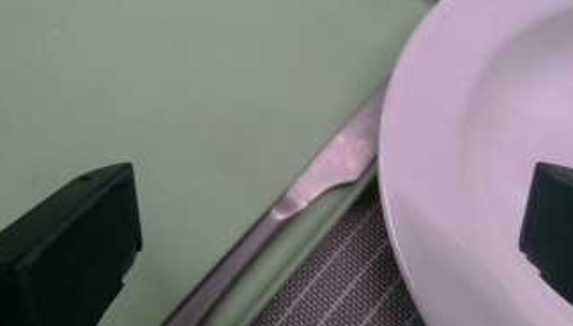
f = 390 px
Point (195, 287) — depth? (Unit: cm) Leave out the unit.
16.1
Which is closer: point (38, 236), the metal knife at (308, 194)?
point (38, 236)
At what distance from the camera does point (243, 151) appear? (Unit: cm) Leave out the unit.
17.8
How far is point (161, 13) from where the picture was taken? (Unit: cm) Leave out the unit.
21.1
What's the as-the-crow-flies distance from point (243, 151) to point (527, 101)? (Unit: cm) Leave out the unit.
12.7
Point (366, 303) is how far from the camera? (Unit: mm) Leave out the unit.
154
